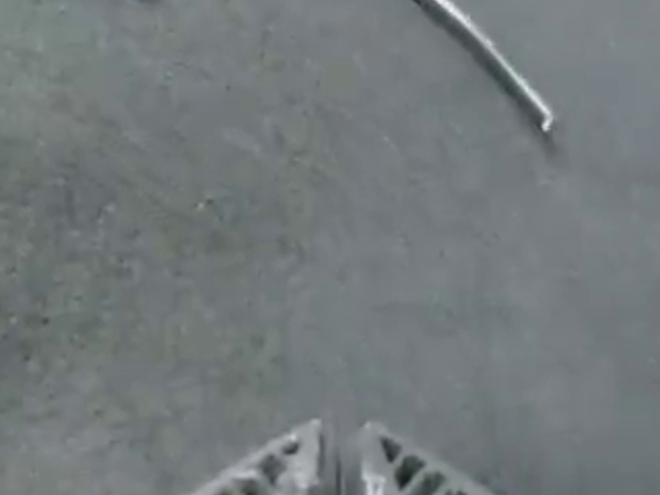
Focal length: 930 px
camera to the point at x=73, y=491 distance pls Approximately 6.9 inches
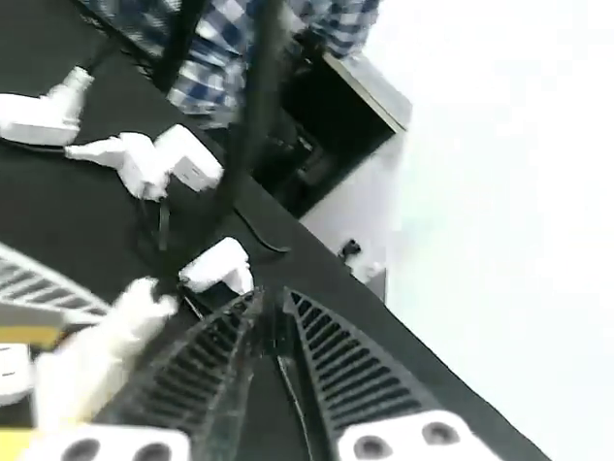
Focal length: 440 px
camera to the point at x=370, y=312 distance pls Approximately 18.7 inches
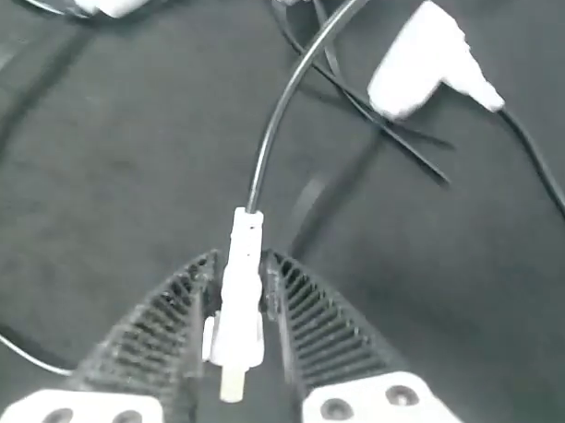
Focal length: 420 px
camera to the point at x=254, y=65 distance pls Approximately 9.1 inches
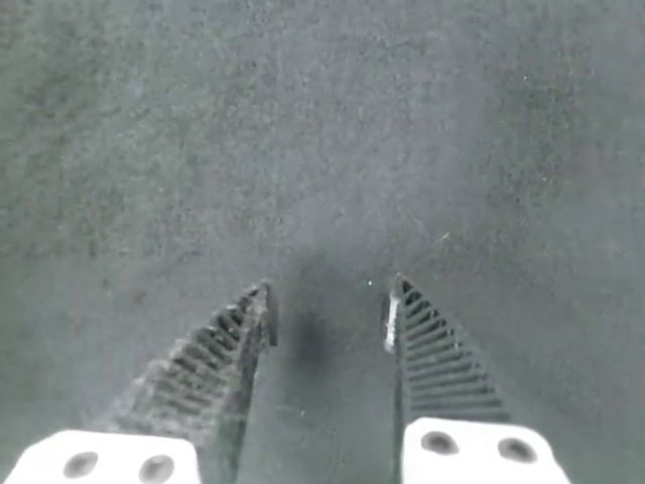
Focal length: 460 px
camera to the point at x=312, y=437 distance pls Approximately 5.6 inches
